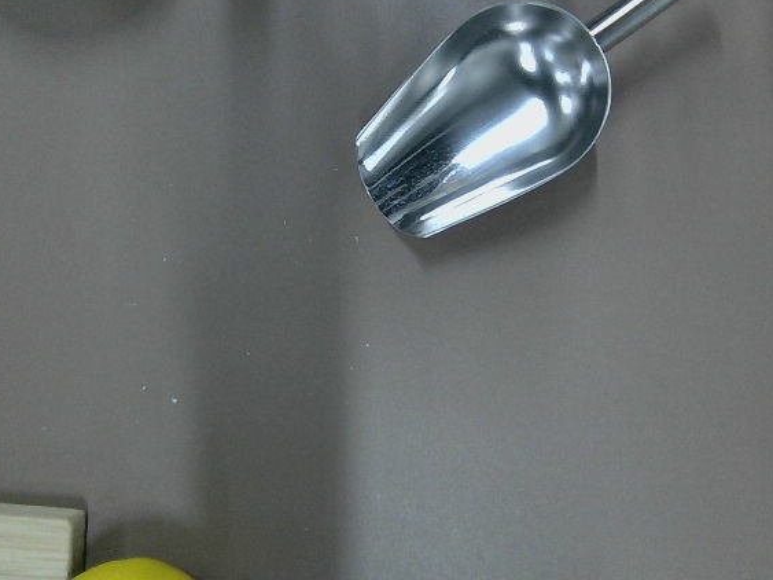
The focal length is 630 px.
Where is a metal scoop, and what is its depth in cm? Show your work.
Location: (486, 116)
Edges: (519, 1), (603, 127)
Apparent span = √((603 − 519)² + (127 − 1)²) = 151 px
Actual span ≈ 8.1 cm
Distance from the camera = focal length × actual span ÷ apparent span = 630 × 8.1 ÷ 151 = 33.8 cm
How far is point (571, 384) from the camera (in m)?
0.367
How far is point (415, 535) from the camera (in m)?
0.365
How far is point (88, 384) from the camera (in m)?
0.375
